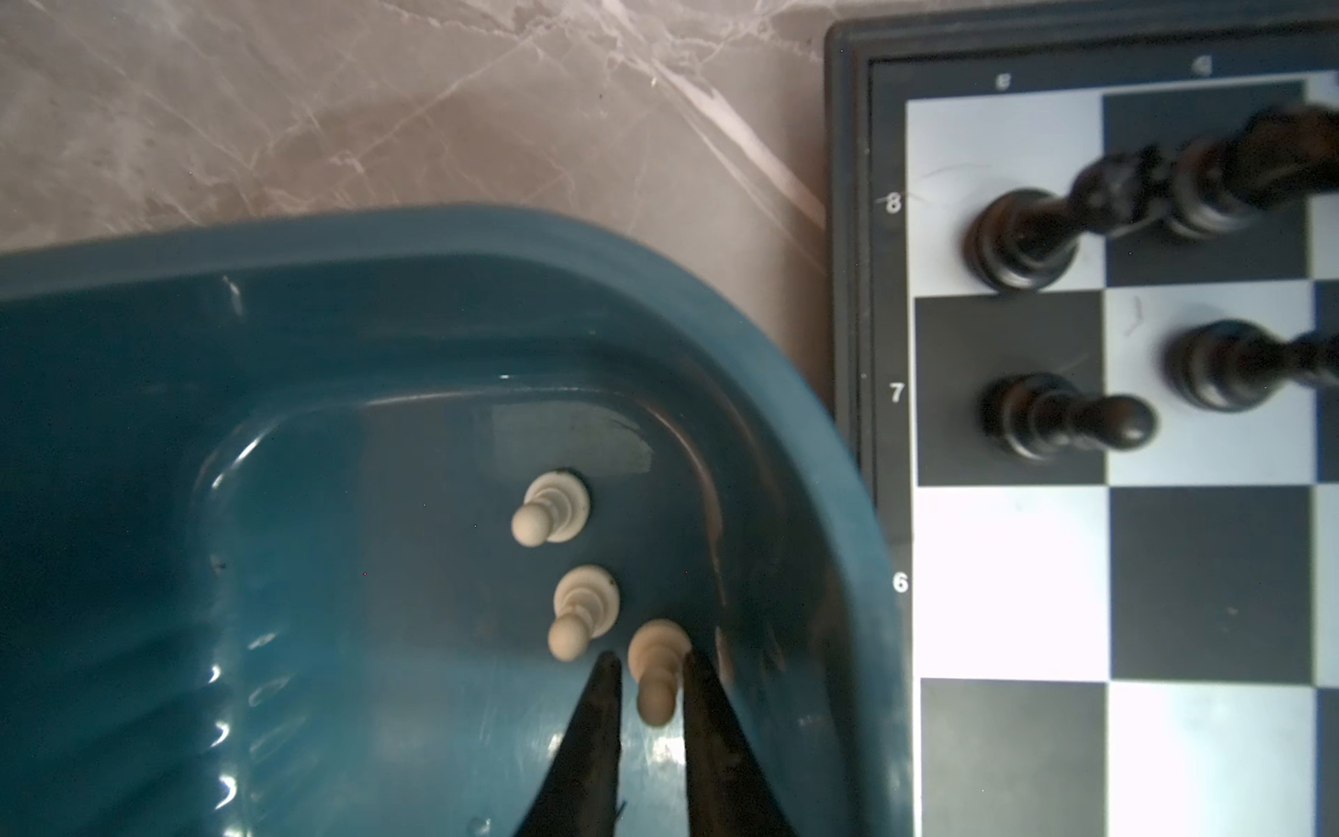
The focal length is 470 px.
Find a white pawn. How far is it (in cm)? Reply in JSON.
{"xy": [588, 591], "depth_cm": 11.1}
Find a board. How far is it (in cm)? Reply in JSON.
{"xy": [1118, 588], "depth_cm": 9.0}
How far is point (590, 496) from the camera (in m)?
0.12
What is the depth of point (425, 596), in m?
0.12
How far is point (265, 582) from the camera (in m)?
0.12
